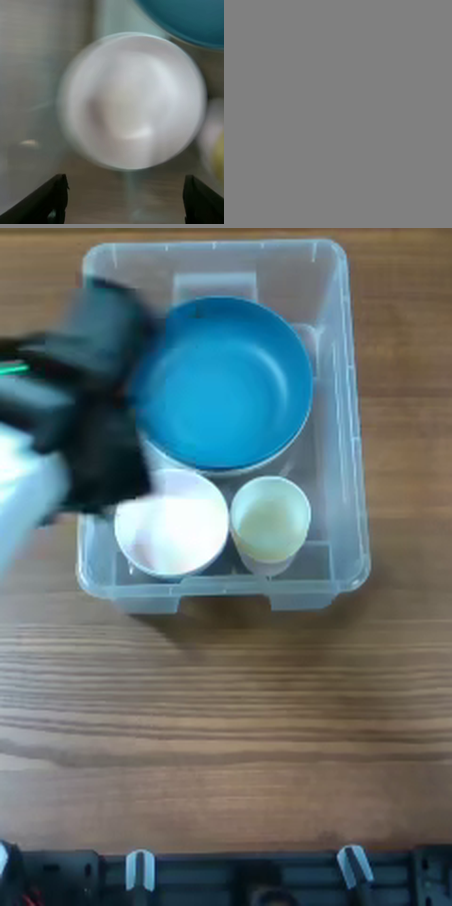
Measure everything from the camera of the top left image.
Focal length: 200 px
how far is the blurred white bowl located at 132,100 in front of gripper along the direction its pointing 0.118 meters or so.
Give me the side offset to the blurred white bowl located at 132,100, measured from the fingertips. 0.006 meters to the right, roughly.
